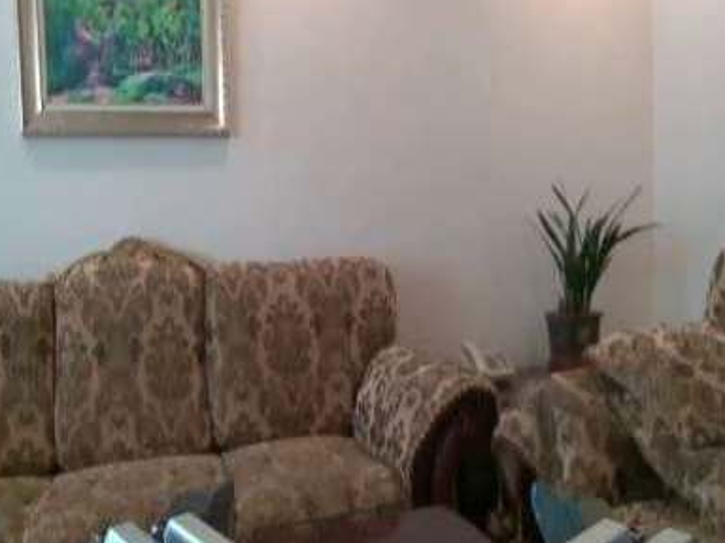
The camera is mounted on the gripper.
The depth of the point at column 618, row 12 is 10.6 feet.
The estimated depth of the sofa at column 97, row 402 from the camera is 7.0 feet.
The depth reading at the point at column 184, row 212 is 8.4 feet.
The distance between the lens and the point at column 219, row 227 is 8.6 feet.
